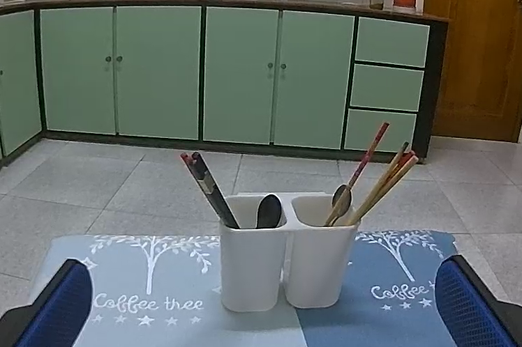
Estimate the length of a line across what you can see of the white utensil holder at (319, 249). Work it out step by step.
Physical size ≈ 6.7 cm
Edge pixels: (289, 252), (350, 249)
Size in the image = √((350 - 289)² + (252 - 249)²) = 61 px
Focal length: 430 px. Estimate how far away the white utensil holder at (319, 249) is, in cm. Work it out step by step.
Depth = focal length · physical size / size in the image = 430 · 6.7 / 61 = 47.2 cm
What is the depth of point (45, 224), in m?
1.465
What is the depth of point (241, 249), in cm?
43.1
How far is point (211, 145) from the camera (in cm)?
223.5
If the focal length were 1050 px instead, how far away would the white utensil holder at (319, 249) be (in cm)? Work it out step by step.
Depth = focal length · physical size / size in the image = 1050 · 6.7 / 61 = 115.3 cm
